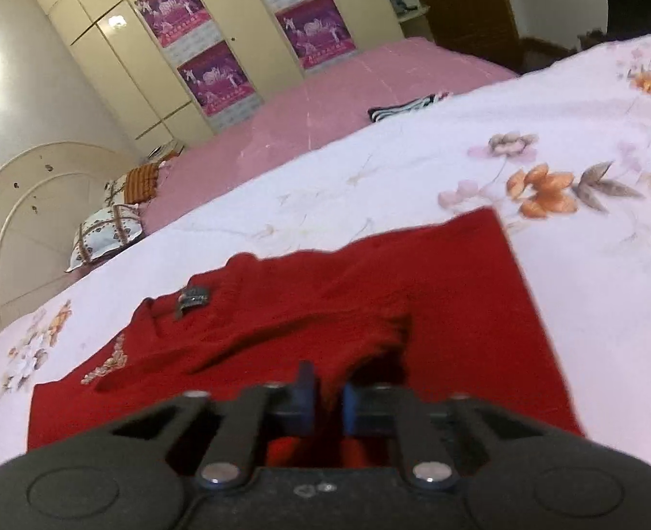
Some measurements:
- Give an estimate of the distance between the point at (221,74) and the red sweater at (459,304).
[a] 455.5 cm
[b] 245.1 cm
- [b]
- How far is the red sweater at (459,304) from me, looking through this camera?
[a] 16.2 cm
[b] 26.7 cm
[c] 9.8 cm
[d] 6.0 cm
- [a]
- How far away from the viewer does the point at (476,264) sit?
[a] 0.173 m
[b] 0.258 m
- [a]
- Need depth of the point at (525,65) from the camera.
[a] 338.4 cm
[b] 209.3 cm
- [b]
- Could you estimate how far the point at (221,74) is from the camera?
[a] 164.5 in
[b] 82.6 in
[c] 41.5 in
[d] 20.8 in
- [b]
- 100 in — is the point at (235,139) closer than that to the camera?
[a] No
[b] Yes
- [b]
